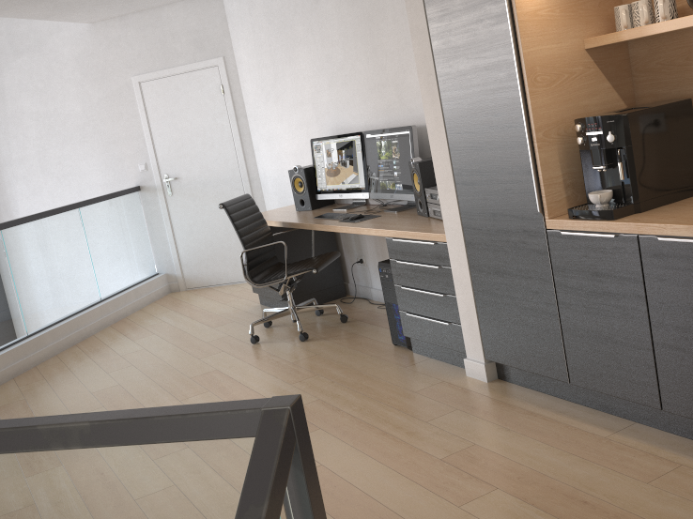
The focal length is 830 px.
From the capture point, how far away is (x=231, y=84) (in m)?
7.66

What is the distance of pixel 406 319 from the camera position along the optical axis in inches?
187

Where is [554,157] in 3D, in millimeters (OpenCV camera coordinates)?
(870, -428, 3463)

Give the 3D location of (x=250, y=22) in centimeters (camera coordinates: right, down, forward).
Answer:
(-83, -204, 709)

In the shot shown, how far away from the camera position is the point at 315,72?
626cm

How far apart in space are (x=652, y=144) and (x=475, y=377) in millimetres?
1557

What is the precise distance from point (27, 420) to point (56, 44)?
7.28m

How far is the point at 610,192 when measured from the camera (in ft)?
10.7

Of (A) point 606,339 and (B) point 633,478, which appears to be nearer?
(B) point 633,478

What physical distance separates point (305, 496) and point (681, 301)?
79.7 inches

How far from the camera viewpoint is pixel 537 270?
3.62 m

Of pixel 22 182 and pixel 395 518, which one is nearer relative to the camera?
pixel 395 518

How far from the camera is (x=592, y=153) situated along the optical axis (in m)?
3.30

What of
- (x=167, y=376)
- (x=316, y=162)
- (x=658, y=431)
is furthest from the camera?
(x=316, y=162)

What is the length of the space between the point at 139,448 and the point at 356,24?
453 centimetres

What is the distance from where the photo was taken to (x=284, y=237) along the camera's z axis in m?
6.36

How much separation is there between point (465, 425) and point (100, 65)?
580cm

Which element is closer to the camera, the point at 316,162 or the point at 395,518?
the point at 395,518

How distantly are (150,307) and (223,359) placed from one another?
2.49 m

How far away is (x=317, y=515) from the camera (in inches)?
55.7

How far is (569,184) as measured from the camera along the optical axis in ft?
11.5

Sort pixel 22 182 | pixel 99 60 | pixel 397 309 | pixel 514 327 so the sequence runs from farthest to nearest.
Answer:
pixel 22 182
pixel 99 60
pixel 397 309
pixel 514 327

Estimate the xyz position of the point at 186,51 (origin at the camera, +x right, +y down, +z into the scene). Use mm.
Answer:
(-1489, -1940, 7707)
